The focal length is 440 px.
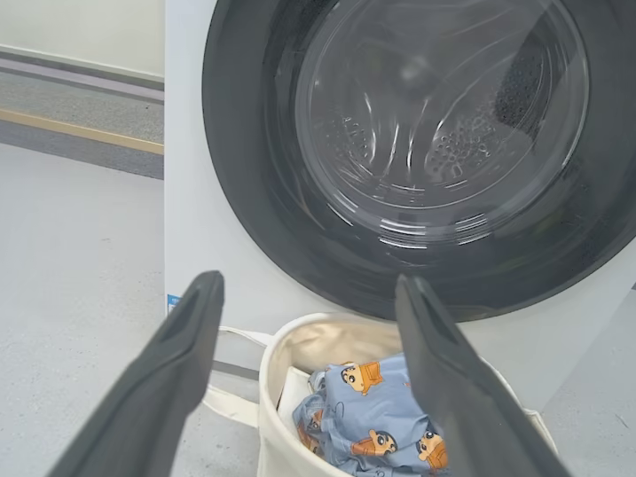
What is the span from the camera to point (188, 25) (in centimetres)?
45.3

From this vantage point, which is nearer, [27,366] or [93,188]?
[27,366]

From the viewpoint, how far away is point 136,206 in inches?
46.22

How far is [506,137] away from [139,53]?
126.5cm

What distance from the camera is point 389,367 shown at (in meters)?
0.55

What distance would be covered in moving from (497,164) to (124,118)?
1199 mm

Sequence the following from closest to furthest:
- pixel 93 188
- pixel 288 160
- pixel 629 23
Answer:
pixel 629 23 < pixel 288 160 < pixel 93 188

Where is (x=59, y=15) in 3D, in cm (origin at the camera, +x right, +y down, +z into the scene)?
(-79.7, -69.1, 133.2)

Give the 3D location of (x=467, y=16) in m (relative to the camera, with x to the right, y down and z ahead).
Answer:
(0.147, -0.217, 0.419)

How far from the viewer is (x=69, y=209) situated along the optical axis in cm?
110.8

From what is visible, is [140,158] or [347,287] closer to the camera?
[347,287]

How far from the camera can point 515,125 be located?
0.46 m

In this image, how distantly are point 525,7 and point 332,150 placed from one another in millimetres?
243

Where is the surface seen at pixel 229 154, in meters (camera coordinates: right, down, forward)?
(-0.097, -0.093, 0.486)

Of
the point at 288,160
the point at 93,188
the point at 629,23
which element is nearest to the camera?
the point at 629,23

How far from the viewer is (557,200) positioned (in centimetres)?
47.0

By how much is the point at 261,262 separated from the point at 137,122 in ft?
3.12

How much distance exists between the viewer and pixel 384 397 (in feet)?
1.63

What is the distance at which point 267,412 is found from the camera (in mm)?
443

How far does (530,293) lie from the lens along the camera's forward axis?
50.4cm

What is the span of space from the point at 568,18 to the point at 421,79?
145mm

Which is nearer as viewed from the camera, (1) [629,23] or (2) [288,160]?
(1) [629,23]

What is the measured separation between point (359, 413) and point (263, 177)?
0.943ft
